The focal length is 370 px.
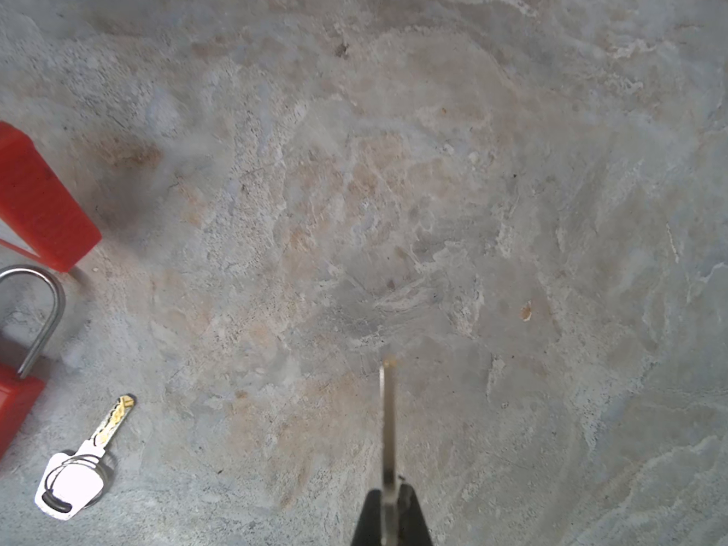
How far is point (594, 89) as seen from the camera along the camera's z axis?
9.88 inches

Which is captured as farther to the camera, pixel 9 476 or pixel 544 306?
pixel 544 306

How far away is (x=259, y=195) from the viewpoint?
0.644ft

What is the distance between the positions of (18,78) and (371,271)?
180 millimetres

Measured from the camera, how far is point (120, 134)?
0.186 m

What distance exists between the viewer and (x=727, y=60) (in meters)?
0.281

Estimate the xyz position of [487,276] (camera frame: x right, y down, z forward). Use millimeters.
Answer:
(74, 3, 219)

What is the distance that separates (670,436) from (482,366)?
5.94 inches

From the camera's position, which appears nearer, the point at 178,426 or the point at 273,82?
the point at 178,426

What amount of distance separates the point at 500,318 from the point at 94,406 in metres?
0.212

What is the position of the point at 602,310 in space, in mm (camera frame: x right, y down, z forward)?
(157, 24, 233)

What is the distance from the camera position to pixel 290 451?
0.605ft

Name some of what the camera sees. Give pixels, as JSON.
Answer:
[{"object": "key", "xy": [388, 426]}]

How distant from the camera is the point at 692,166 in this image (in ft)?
0.862

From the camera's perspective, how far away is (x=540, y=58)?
244 mm

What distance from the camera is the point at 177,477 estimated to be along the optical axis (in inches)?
6.81

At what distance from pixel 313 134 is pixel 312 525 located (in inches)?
7.55
